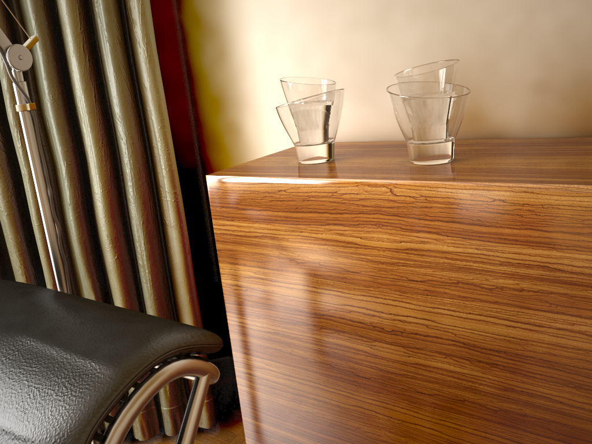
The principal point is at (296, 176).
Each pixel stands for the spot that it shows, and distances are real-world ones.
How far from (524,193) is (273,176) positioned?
470mm

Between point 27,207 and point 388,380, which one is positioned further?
point 27,207

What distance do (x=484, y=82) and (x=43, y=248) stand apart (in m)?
1.29

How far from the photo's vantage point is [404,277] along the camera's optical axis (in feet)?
3.00

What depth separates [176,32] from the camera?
1669 mm

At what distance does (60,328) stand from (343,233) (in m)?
0.50

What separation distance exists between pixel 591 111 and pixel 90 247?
53.4 inches

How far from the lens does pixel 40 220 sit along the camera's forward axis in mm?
1488

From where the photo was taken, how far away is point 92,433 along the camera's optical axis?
54 centimetres

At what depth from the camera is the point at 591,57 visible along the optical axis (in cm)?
106

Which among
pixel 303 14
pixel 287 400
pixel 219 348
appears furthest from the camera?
pixel 303 14

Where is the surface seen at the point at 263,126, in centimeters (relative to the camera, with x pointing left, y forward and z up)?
(10, 157, 15)

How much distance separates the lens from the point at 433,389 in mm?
932

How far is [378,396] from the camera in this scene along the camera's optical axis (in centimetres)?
101

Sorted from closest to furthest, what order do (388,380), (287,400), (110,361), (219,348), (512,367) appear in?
(110,361), (219,348), (512,367), (388,380), (287,400)

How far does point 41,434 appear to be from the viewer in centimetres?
54

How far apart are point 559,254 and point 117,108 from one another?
1181 mm

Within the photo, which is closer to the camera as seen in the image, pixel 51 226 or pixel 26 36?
pixel 51 226

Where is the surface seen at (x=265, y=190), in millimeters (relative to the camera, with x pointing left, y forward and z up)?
(63, 1047, -30)

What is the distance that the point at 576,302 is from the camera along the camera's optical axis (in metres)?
0.76

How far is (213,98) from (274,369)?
0.88 meters

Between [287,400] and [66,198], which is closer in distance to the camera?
[287,400]

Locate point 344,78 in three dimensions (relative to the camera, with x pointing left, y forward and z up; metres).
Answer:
(-0.13, 1.38, 0.26)
